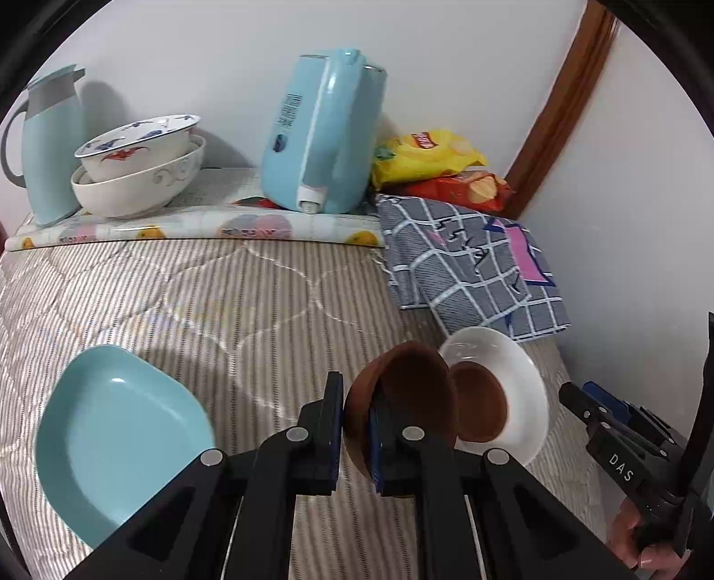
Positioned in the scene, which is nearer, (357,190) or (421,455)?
(421,455)

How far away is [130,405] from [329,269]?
231mm

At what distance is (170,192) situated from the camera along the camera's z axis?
251mm

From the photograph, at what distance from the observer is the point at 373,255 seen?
328 millimetres

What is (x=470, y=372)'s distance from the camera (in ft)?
0.696

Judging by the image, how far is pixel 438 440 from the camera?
6.9 centimetres

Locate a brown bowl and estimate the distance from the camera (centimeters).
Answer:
[415, 393], 12.7 centimeters

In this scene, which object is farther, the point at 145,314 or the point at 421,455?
the point at 145,314

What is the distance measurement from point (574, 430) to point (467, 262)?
270mm

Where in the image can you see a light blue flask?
(51,141)

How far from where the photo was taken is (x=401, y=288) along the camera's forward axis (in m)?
0.281

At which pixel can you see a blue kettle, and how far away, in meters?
[321, 132], 0.210 meters

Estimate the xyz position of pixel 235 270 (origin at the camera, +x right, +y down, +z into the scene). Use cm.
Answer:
(-12.1, -2.1, 25.9)

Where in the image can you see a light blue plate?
(119, 429)

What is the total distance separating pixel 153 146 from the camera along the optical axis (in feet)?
0.670

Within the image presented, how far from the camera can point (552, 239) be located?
0.456m

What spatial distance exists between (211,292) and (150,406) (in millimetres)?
123

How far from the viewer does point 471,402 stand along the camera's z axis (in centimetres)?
19.7

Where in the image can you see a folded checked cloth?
(469,262)

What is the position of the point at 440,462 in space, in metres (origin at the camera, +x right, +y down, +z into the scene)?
(0.022, 0.045, 0.060)

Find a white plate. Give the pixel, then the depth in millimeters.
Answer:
(514, 380), 213 millimeters

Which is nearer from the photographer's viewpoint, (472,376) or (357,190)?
(472,376)

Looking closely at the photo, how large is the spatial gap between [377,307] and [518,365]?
0.491 feet
